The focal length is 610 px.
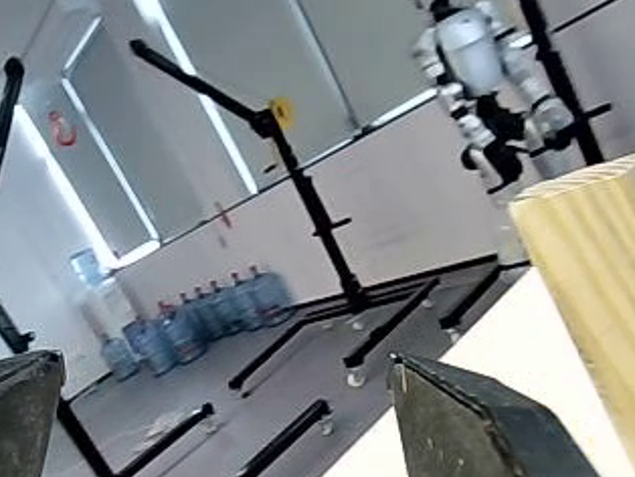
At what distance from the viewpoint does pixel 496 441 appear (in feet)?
0.231

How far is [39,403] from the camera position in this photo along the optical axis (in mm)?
83

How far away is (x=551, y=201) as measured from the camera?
0.687ft

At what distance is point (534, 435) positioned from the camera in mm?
71

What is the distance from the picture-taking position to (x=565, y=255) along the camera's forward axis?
0.210m

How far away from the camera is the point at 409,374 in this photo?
9.7 cm

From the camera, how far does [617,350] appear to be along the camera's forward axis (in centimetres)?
20.6
